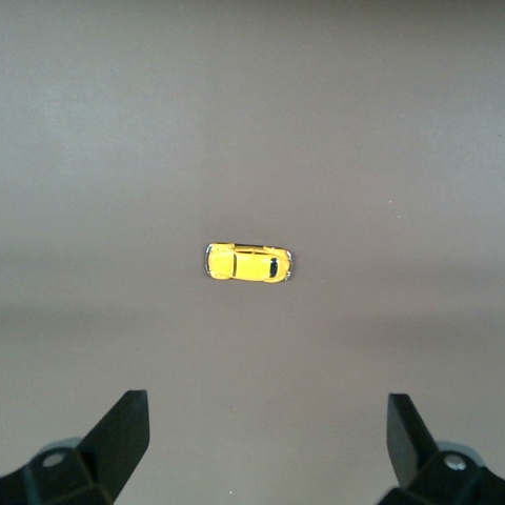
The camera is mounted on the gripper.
In end-effector coordinates, the vertical delta from the gripper's pointing axis to the yellow beetle car is 7 millimetres up.
The yellow beetle car is positioned to the gripper's left.
In the pointing direction, the distance still to close between the jaws and the yellow beetle car is 353 millimetres.
